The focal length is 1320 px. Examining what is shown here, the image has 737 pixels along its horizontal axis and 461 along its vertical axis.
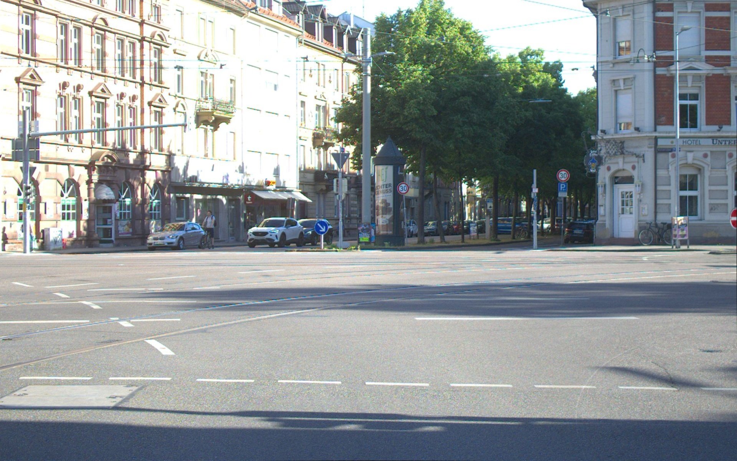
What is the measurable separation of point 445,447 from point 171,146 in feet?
226

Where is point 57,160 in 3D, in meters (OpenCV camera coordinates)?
(-14.84, -3.11, 63.13)

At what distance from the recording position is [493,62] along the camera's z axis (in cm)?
6886

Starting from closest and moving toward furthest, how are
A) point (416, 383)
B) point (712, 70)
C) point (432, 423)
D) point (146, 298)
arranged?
1. point (432, 423)
2. point (416, 383)
3. point (146, 298)
4. point (712, 70)

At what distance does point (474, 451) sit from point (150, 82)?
6668 centimetres

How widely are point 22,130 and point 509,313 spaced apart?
4596cm

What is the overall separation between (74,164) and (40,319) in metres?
49.6

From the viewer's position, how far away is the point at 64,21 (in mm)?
63786

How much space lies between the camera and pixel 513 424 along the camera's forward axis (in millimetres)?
9093

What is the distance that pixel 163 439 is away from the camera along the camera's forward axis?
27.0 ft

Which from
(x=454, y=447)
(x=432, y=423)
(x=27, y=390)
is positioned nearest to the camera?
(x=454, y=447)

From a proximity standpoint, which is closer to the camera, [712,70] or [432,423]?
[432,423]

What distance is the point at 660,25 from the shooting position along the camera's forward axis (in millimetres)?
57466

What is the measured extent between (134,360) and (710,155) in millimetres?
48528

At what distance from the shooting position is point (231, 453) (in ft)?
25.8

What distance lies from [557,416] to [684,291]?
526 inches

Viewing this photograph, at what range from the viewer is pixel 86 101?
6667cm

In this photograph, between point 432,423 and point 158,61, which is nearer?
point 432,423

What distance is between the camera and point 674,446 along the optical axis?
840 centimetres

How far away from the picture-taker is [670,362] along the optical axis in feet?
41.7

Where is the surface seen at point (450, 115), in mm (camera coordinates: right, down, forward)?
(4505, -5855, 70554)

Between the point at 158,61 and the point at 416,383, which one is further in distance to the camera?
the point at 158,61

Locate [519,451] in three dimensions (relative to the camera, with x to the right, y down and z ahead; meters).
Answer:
(0.95, 1.39, 8.14)
